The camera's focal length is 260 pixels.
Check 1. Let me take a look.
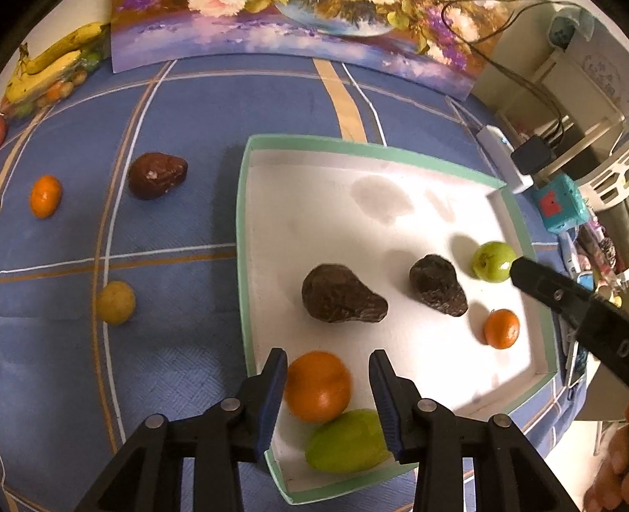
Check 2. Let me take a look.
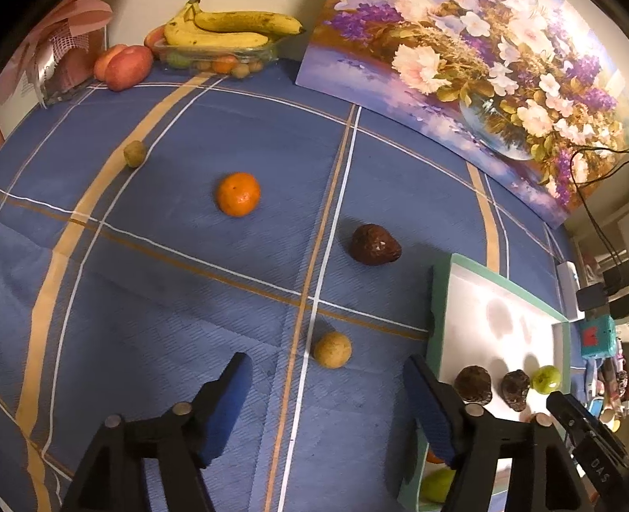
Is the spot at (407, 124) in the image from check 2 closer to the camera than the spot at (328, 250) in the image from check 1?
no
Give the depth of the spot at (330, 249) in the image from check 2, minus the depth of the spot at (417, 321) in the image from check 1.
4.1 cm
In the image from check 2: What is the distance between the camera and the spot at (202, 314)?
16.8 cm
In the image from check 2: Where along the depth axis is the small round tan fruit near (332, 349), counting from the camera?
16.2 cm
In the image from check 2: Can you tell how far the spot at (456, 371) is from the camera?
19.6 cm
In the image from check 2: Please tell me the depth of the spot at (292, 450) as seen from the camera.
14.2 cm
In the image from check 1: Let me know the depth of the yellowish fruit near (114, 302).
11.5 cm
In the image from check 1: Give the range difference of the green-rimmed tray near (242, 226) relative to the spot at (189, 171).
-3.4 cm
